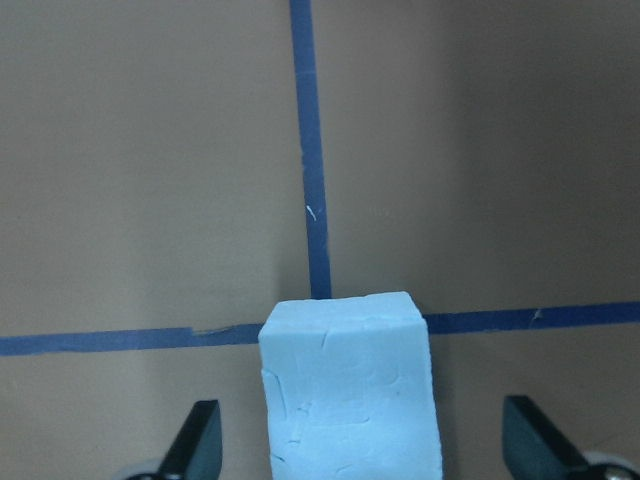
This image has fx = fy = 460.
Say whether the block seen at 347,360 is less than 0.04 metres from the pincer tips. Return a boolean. True
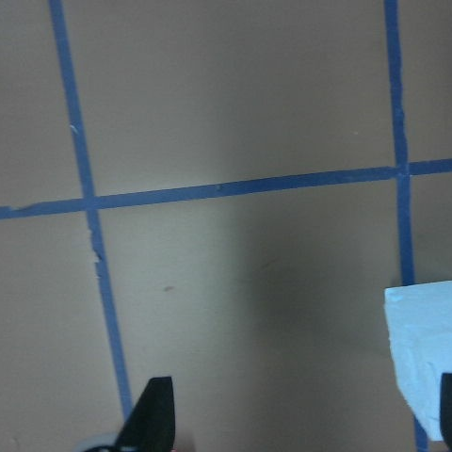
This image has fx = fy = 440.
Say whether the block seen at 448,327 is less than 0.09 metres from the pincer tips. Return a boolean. False
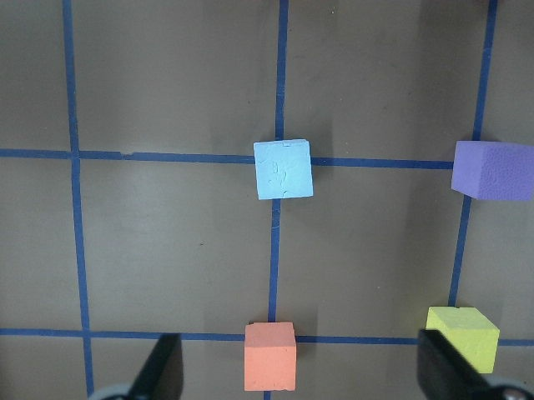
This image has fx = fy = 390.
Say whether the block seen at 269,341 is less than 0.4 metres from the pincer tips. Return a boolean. True
